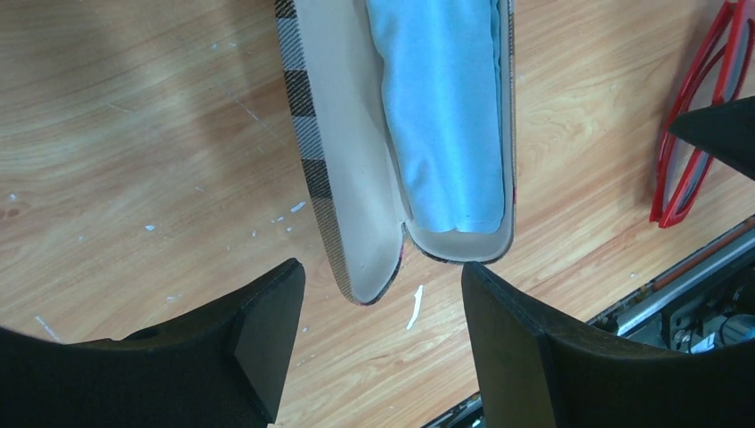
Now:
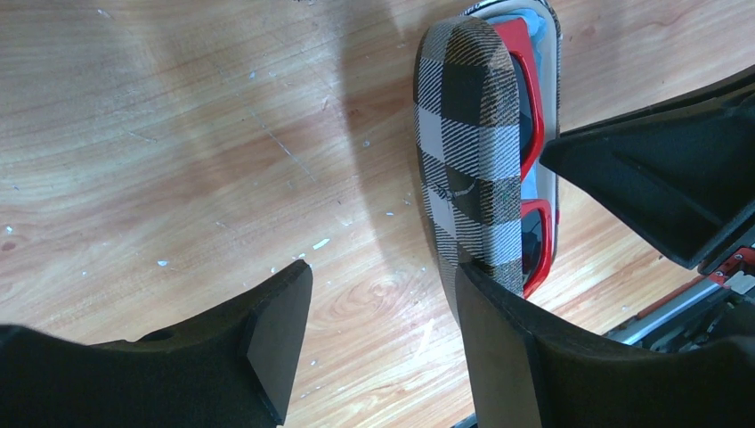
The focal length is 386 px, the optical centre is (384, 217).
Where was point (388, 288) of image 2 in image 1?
hidden
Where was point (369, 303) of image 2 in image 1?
hidden
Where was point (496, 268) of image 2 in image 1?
moved
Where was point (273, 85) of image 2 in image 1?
[235, 54]
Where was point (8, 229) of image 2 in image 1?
[12, 196]
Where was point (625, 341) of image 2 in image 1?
[641, 314]
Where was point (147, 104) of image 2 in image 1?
[122, 78]
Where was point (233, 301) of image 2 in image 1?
on the gripper
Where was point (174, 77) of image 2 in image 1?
[143, 51]
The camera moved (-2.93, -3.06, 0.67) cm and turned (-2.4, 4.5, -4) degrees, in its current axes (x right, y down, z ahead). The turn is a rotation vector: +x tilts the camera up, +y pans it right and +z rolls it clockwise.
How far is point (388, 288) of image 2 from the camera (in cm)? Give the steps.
In image 1: hidden, so can't triangulate
Estimated depth ≈ 22.2 cm
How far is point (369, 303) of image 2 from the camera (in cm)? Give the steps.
In image 1: hidden, so can't triangulate
Estimated depth ≈ 22.1 cm
